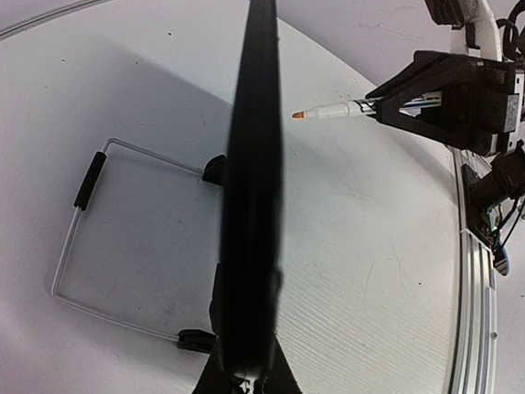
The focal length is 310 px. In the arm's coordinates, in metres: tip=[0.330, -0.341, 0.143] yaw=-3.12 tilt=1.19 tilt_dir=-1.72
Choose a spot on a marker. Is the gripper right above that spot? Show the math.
Marker: at (354, 108)
Spot straight below the gripper: (175, 364)
Error right in the image ≈ 0.060 m
Error up in the image ≈ 0.127 m
Image right, in the arm's axes = (cos(yaw), sin(yaw)) = (cos(-3.12), sin(-3.12)) = (-1.000, -0.022)
Image up, in the arm's axes = (-sin(yaw), cos(yaw)) = (0.022, -1.000)
Move = error right * image right + error up * image up = 0.060 * (-1.000, -0.022) + 0.127 * (0.022, -1.000) = (-0.057, -0.128) m
Target = tip + move = (0.330, -0.341) + (-0.057, -0.128) = (0.273, -0.469) m
Length of the move = sqrt((-0.057)^2 + (-0.128)^2) = 0.140 m
Lined up (within 0.02 m)? 0.140 >= 0.02, so no
